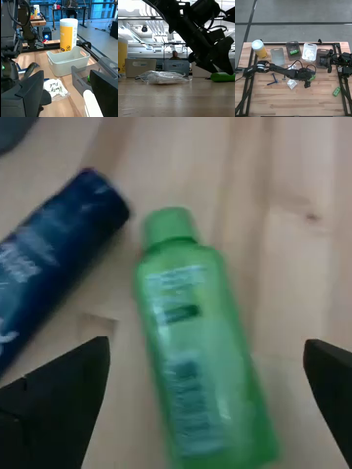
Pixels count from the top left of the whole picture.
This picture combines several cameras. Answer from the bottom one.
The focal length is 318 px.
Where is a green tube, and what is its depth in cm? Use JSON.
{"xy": [196, 341], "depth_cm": 10.3}
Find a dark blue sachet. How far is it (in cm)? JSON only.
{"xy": [10, 322], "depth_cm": 11.8}
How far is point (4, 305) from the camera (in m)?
0.12
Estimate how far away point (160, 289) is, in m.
0.11
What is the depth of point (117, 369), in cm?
12.5
